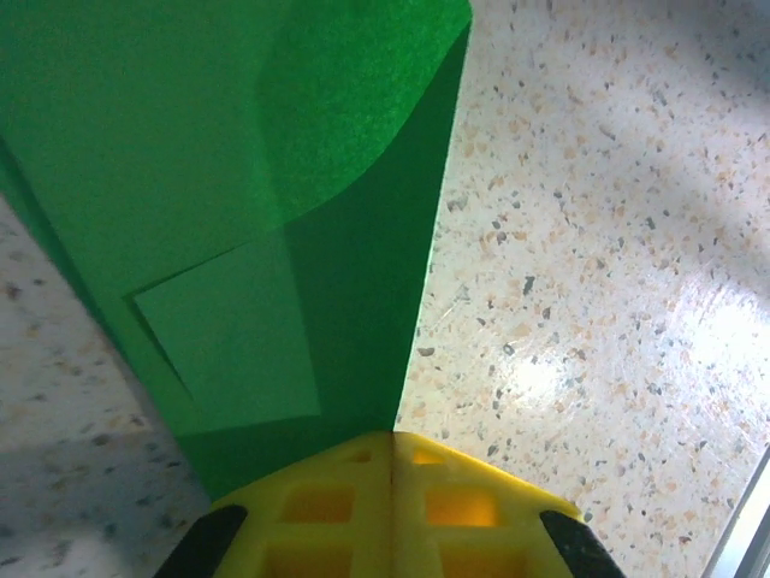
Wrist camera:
To aim straight at the green sheet at (x=223, y=167), how far up or down in the gripper's frame should the gripper travel?
Up: 5.2 centimeters.
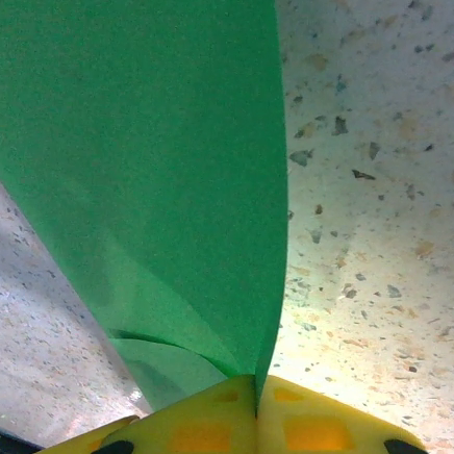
To aim straight at the green paper at (x=123, y=110), how far up or down in the gripper's frame should the gripper travel?
Up: 6.0 centimeters.
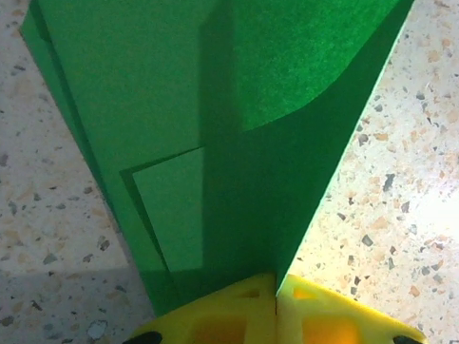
To aim straight at the green paper at (x=210, y=66), how far up or down in the gripper's frame should the gripper travel?
Up: 5.2 centimeters.
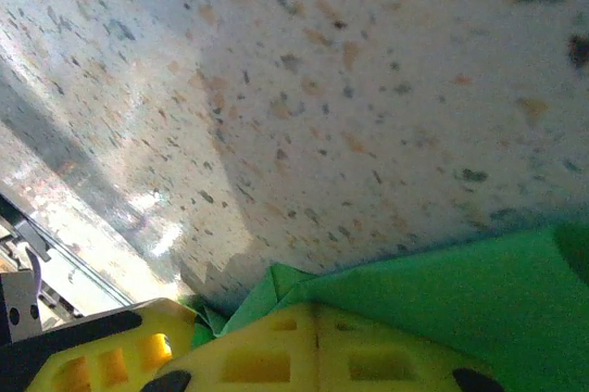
To aim straight at the green paper at (x=555, y=305), how far up or down in the gripper's frame should the gripper travel?
Up: 3.6 centimeters.
